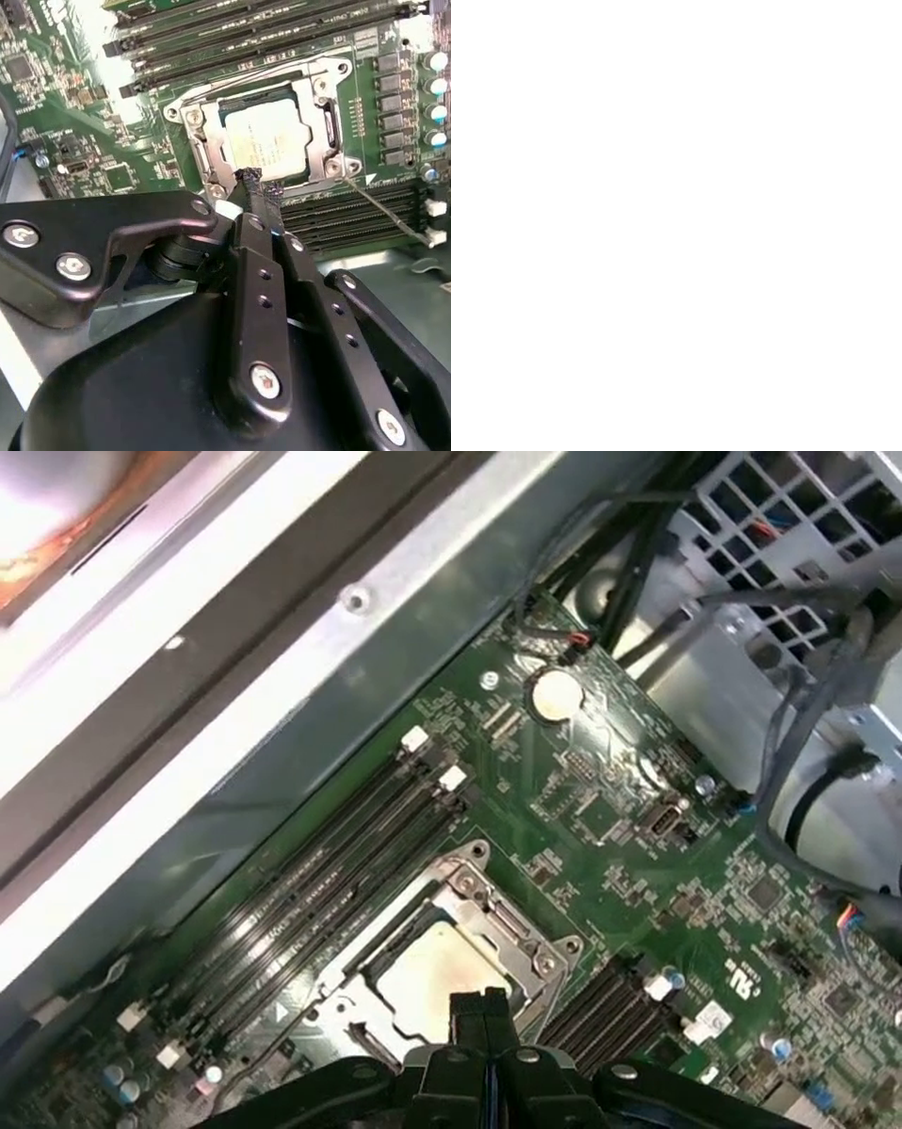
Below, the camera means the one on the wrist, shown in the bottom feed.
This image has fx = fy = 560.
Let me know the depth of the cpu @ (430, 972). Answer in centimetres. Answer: 22.0 centimetres from the camera.
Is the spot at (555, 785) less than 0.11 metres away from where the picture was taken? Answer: No
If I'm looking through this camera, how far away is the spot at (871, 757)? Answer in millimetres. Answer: Roughly 245 millimetres.
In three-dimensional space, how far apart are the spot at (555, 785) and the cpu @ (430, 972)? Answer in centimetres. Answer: It comes to 9.1 centimetres.
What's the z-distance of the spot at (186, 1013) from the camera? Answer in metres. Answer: It's roughly 0.217 metres from the lens.
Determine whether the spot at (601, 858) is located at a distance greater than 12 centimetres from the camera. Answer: Yes
